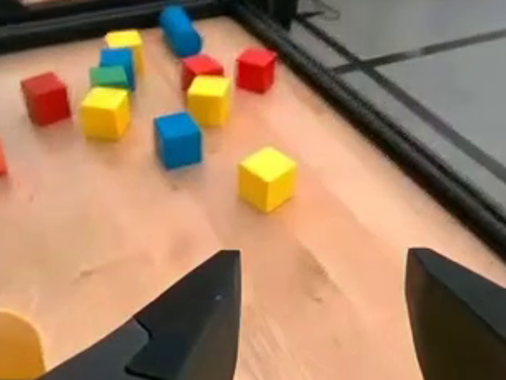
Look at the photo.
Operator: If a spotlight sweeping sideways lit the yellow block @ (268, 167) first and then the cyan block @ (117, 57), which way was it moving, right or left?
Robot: Left.
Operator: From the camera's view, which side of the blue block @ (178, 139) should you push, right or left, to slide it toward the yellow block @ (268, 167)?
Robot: Left.
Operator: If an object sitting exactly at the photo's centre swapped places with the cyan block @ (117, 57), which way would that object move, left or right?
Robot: Left.
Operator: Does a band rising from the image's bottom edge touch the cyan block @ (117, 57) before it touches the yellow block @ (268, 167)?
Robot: No.
